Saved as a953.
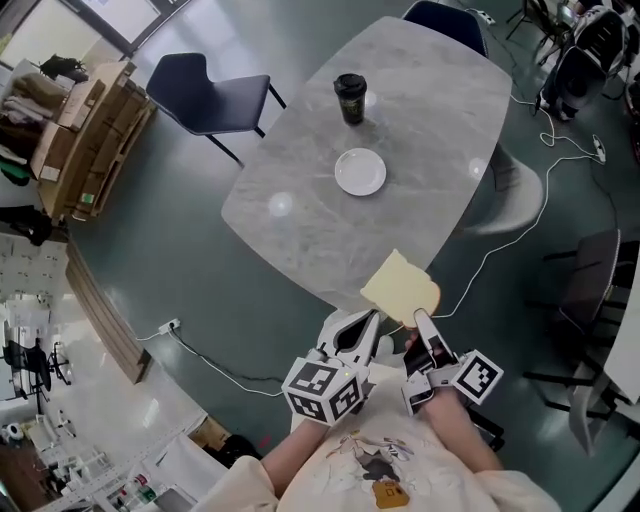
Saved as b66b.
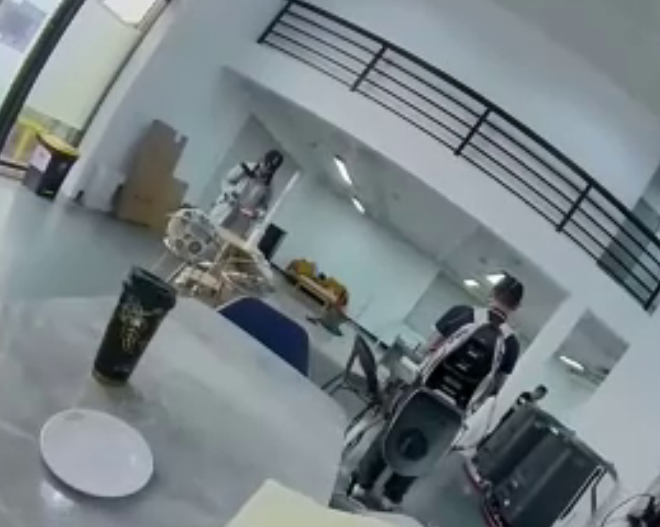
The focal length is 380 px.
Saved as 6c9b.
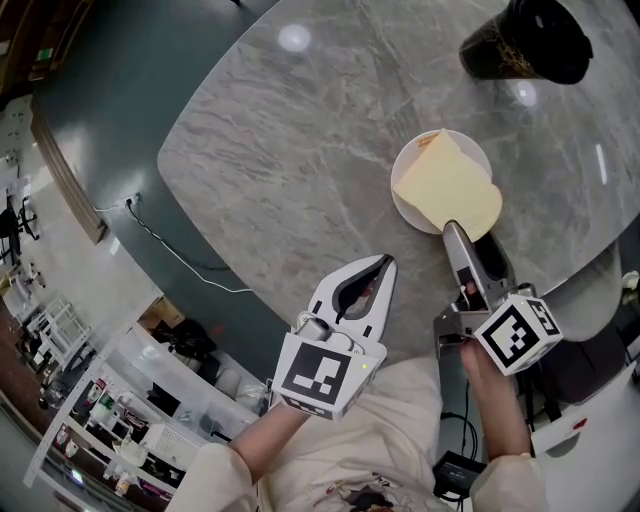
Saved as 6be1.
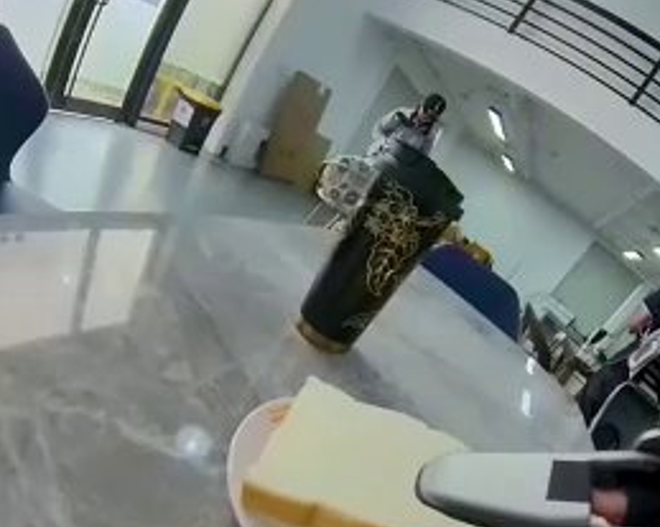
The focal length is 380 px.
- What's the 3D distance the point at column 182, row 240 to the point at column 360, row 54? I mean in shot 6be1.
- The distance is about 5.13 m.
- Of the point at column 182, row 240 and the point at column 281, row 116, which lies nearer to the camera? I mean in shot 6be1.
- It's the point at column 182, row 240.
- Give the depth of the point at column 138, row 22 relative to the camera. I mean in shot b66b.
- About 3.78 m from the camera.
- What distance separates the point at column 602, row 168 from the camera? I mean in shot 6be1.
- Depth: 3.96 m.
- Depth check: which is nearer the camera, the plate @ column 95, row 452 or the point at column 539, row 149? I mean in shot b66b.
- the plate @ column 95, row 452
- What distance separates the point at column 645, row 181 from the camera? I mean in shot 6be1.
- About 3.36 m from the camera.
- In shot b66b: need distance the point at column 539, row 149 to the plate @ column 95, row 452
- 4.93 m
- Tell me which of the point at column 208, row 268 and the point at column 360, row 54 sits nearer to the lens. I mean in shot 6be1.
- I'd say the point at column 208, row 268.
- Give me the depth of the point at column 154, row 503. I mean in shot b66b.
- Close to 0.40 m.
